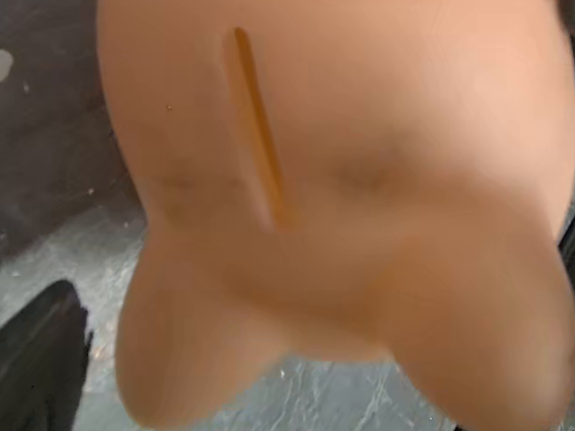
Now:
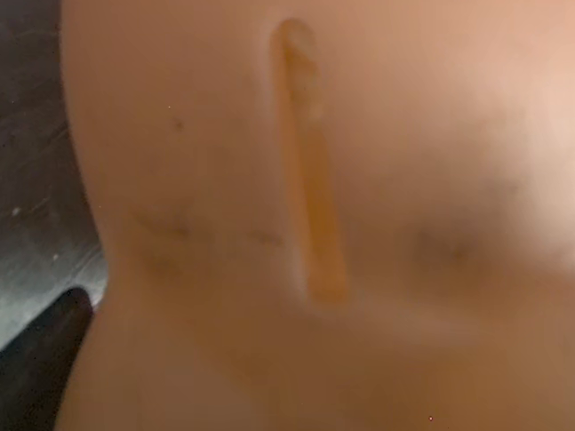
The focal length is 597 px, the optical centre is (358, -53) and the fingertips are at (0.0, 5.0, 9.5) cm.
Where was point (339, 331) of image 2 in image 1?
[299, 248]
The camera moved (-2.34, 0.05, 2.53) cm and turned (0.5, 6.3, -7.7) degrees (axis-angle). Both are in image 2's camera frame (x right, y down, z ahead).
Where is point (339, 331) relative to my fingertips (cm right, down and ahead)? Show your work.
Same point in image 1: (299, 248)
Lens distortion: small
Corrected for the turn = (299, 248) rotated by (-0.5, -6.3, 7.7) degrees = (190, 246)
Disparity in x = 190 − 339 = -149 px
Pixels from centre = 190 − 358 = -168 px
Depth = (focal length × move right − pixels from centre × move ahead) ÷ disparity = (597 × (-2.34) − (-168) × 2.53) ÷ (-149) = (-1396.98 − (-425.04)) ÷ (-149) = -971.94 ÷ (-149) = 6.5 cm
Right of the camera ≈ -0.2 cm
Down from the camera ≈ 3.9 cm
Offset = (right, down, depth) − fingertips = (-0.2, 3.9, 6.5) − (0.0, 5.0, 9.5) = (-0.2, -1.1, -3.0) cm
Between the fingers? no
